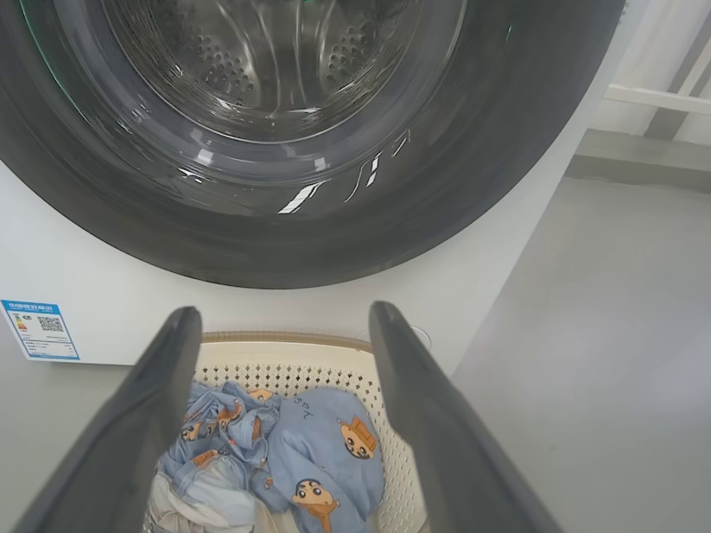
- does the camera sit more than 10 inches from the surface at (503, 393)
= yep
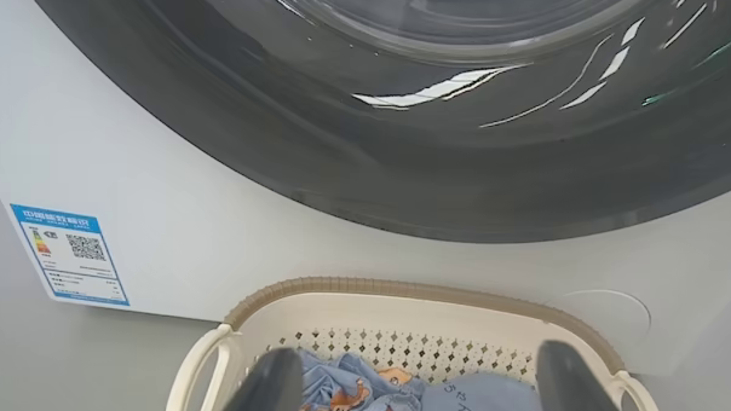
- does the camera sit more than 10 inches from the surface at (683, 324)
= yep
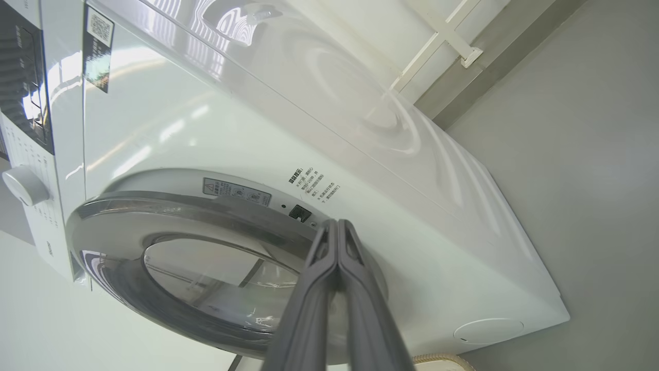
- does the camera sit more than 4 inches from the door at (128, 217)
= yep
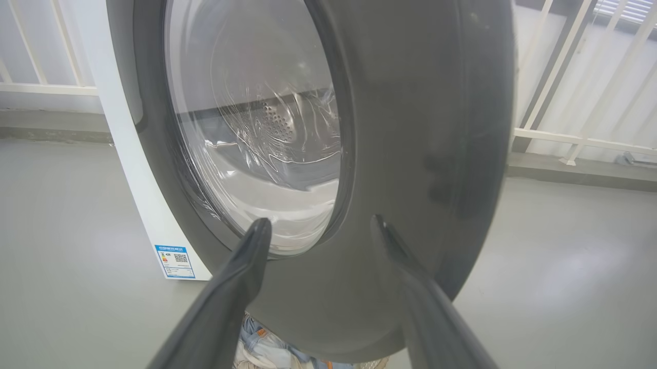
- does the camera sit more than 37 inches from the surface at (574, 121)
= yep
